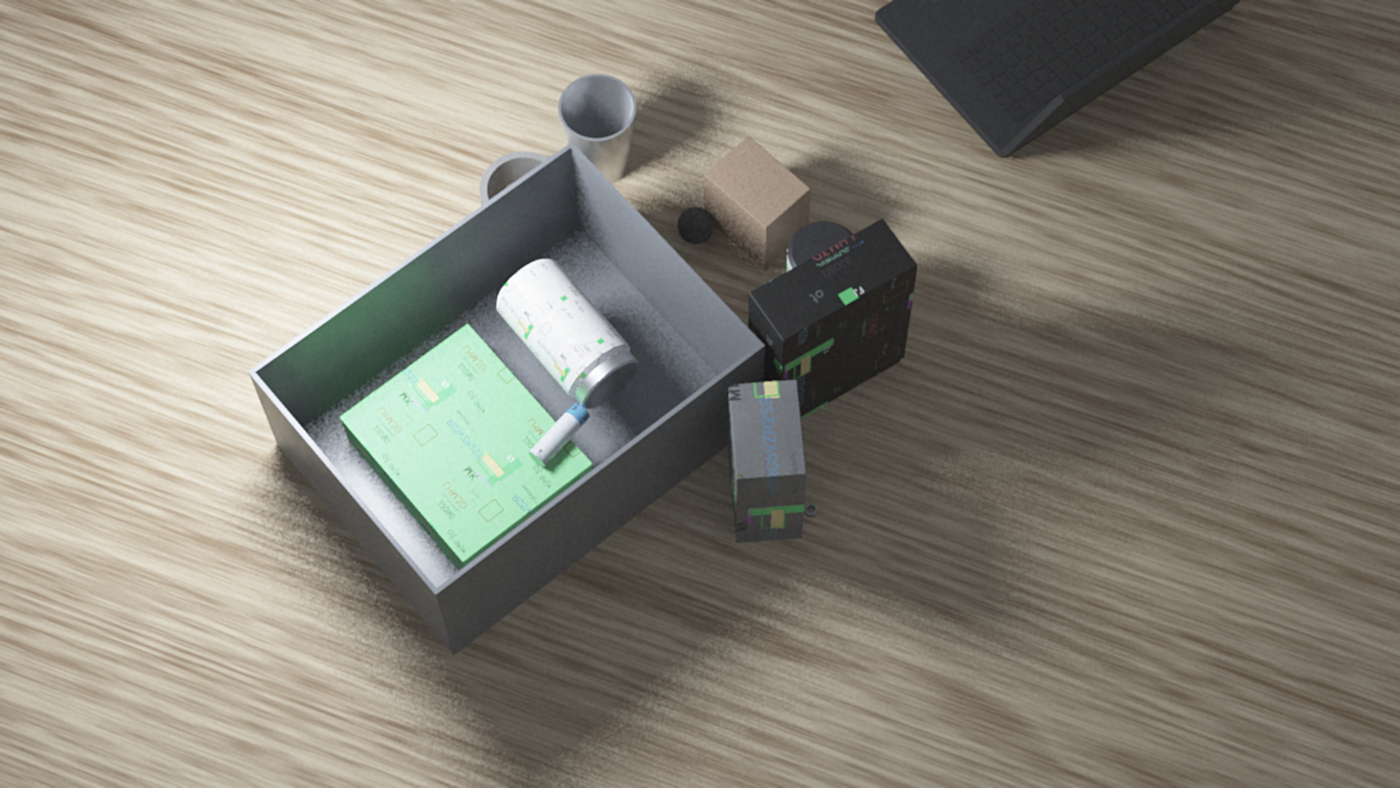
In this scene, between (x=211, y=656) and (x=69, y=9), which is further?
(x=69, y=9)

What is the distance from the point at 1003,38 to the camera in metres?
2.748

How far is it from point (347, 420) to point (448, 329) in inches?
6.67

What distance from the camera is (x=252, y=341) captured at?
8.567 feet

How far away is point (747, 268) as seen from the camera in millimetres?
2643

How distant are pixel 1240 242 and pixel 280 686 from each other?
110.3 centimetres

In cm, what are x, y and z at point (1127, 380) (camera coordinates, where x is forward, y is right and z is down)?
(258.2, 44.3, -1.4)

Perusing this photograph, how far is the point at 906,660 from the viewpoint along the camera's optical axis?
245.4cm

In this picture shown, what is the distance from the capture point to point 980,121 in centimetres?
270.3

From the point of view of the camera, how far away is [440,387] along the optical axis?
251.8 centimetres

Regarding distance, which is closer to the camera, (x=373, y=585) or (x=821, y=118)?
(x=373, y=585)

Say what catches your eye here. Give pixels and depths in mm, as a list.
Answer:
- cup (600, 121): 2680 mm

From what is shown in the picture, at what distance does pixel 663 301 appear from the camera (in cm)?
257.9

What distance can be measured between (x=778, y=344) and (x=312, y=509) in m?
0.515

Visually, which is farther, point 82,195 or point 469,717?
point 82,195

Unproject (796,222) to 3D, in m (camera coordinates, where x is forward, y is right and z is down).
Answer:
(2.614, 0.101, -0.180)

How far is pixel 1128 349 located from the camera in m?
2.597

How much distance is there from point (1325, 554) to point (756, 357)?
609 millimetres
